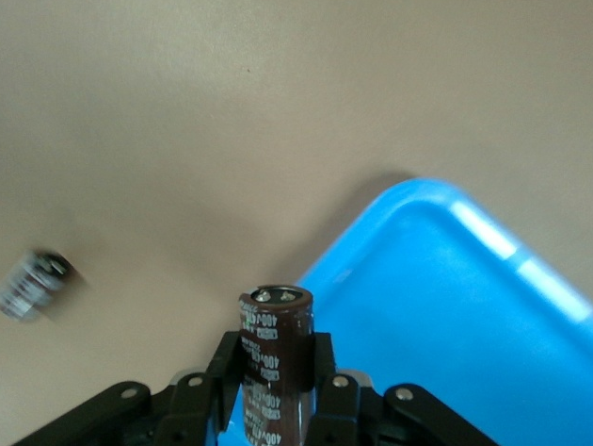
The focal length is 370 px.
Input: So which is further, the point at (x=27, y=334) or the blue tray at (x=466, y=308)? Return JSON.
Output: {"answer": "point at (x=27, y=334)"}
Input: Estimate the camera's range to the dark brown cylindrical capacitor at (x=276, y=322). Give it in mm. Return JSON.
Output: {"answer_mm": 138}
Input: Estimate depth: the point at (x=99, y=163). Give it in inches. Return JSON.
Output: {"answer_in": 10.5}
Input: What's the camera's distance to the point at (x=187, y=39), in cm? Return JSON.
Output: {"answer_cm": 24.9}
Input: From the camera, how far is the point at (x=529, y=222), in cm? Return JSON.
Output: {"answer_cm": 24.3}
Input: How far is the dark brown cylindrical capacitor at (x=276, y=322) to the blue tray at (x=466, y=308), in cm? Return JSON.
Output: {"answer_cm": 17.2}
